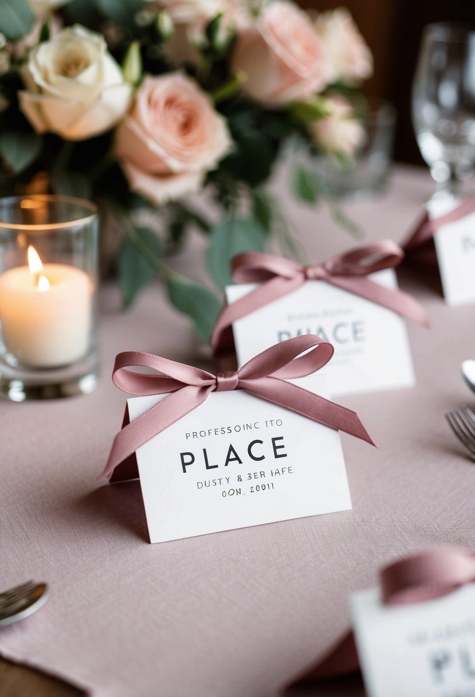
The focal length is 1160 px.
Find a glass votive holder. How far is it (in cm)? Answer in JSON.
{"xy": [364, 156], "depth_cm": 92.4}
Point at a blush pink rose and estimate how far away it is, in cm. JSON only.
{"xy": [171, 138], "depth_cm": 62.9}
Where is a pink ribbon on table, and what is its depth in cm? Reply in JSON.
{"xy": [206, 383], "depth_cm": 49.0}
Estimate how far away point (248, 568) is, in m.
0.467
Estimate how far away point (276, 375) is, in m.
0.504
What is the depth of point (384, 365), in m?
0.605
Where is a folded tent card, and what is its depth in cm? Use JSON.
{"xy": [231, 439], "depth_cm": 48.8}
